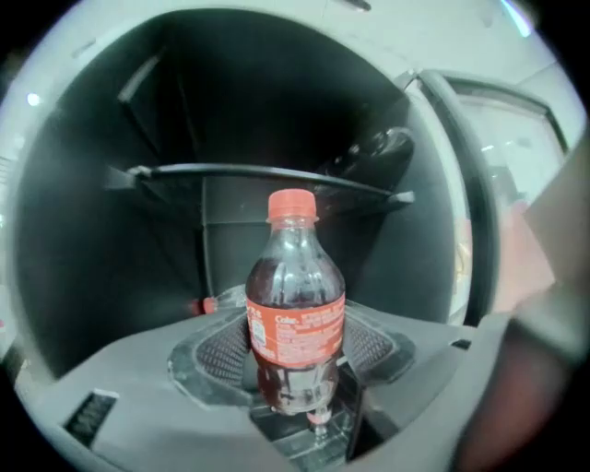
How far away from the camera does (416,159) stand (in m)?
0.173
